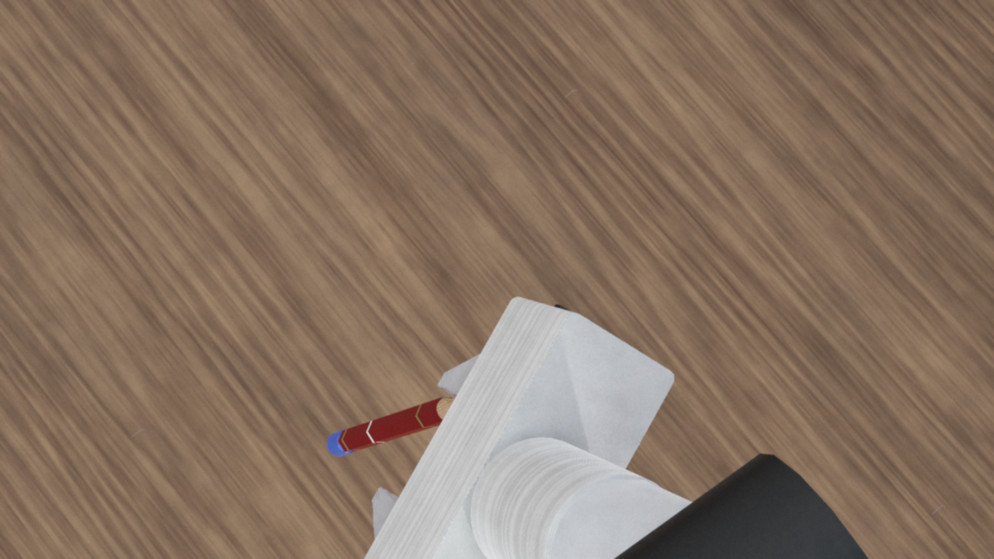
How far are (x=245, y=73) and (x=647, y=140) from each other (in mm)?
240

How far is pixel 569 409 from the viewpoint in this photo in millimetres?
629

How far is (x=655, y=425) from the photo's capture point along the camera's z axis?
108.5cm

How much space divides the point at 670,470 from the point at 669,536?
0.595m

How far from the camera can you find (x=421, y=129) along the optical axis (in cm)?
112.9

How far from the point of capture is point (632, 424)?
0.637m

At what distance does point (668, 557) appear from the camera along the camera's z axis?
48.1cm

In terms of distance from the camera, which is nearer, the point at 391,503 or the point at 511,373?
the point at 511,373

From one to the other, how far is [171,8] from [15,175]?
0.134 meters

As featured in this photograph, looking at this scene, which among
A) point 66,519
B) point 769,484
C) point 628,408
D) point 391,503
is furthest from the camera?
point 66,519

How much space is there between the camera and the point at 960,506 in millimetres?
1074

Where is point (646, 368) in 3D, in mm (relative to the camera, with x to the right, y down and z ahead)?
(49, 29, 637)

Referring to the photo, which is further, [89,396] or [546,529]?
[89,396]

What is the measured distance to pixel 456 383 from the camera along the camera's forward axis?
0.710m

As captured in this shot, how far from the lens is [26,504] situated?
107.3cm

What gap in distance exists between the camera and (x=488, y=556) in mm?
614

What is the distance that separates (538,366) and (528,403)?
0.041ft

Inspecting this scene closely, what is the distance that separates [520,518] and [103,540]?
545 millimetres

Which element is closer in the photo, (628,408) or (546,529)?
(546,529)

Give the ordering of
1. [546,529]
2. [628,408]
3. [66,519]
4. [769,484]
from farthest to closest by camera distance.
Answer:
[66,519]
[628,408]
[546,529]
[769,484]

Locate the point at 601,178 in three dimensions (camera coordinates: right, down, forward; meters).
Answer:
(0.061, -0.059, 1.122)

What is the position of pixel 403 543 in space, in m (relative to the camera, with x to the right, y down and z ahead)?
(-0.031, 0.088, 0.642)

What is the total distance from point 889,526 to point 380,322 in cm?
30.7
